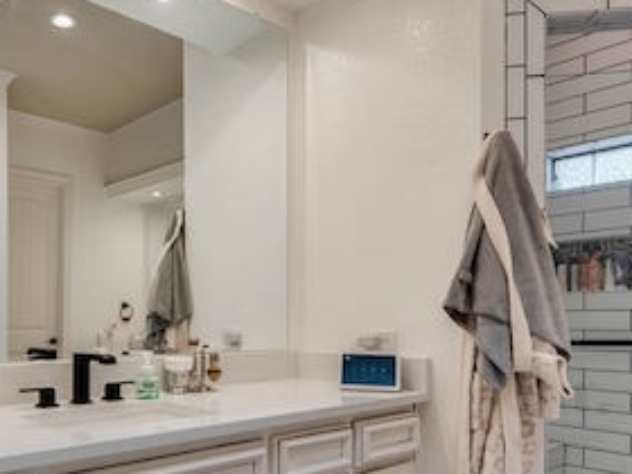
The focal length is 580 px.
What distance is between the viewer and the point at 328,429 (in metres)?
1.52

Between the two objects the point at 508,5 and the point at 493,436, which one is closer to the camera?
the point at 493,436

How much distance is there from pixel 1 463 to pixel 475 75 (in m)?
1.71

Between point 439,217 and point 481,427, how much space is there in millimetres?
660

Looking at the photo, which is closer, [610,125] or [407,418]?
[407,418]

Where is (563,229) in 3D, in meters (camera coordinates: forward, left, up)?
(3.14, -1.14, 0.00)

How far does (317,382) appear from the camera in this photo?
2114 millimetres

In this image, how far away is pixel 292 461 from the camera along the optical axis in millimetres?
1406

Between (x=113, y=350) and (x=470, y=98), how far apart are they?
4.41 ft

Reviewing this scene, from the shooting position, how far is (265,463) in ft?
4.36

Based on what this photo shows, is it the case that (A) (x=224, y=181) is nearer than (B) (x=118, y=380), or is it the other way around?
(B) (x=118, y=380)

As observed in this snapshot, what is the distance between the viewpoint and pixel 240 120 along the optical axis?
233cm

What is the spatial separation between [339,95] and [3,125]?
1.20 metres

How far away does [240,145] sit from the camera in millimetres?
2322

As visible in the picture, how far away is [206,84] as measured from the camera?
2.24 metres

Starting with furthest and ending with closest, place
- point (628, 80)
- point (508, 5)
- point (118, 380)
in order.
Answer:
point (628, 80), point (508, 5), point (118, 380)

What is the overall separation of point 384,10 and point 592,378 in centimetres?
200

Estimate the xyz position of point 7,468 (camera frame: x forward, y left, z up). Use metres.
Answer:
(0.83, 0.51, -0.38)

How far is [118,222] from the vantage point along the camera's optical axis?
187cm

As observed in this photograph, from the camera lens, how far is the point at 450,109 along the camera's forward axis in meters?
2.01

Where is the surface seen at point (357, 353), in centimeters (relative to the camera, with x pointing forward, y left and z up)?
(192, -12, -39)

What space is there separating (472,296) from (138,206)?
1095 mm

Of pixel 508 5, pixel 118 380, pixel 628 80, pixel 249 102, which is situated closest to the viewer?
pixel 118 380
